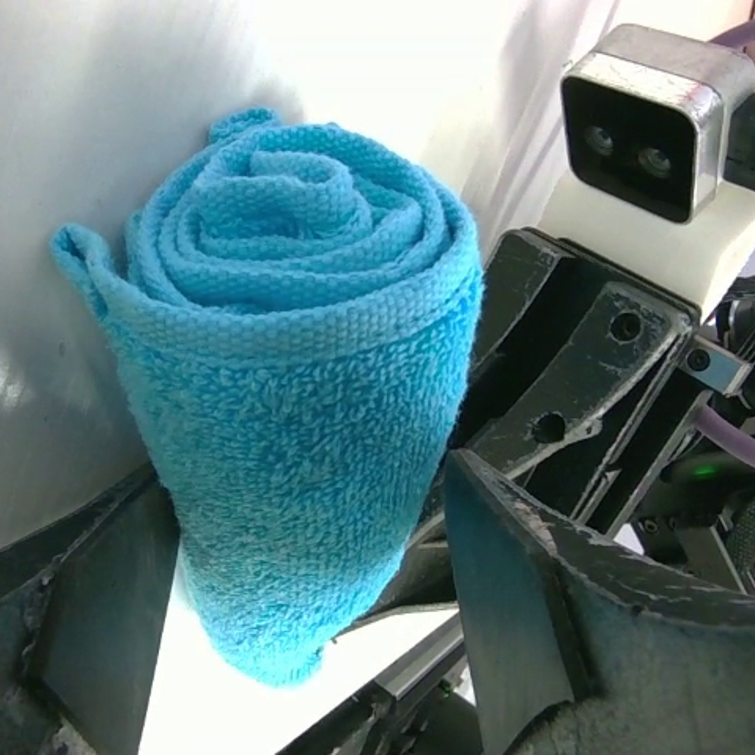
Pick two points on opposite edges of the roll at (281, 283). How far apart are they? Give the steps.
Actual size ~ 9.5 cm
Edge pixels: (218, 122), (396, 573)
Size in pixels = sqrt((396 - 218)**2 + (573 - 122)**2) = 485 px
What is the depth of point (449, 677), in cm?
52.5
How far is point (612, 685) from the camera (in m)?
0.06
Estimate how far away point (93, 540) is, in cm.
9.3
